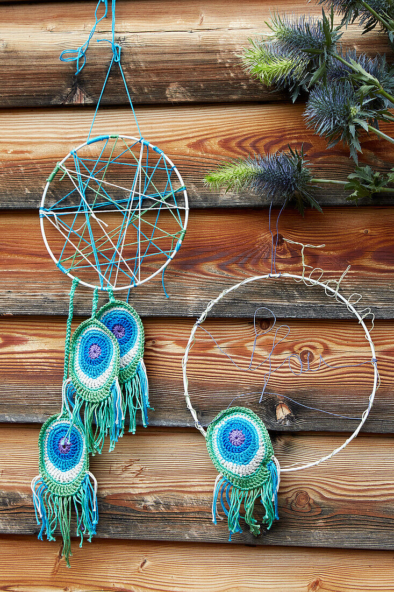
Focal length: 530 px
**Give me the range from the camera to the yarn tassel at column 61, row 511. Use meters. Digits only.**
0.704

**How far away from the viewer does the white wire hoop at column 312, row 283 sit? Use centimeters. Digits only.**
71.4

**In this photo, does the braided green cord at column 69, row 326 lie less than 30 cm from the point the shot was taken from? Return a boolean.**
false

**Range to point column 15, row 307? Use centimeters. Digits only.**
74.8

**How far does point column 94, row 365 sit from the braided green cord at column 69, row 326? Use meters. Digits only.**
0.061

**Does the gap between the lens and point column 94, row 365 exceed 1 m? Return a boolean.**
false

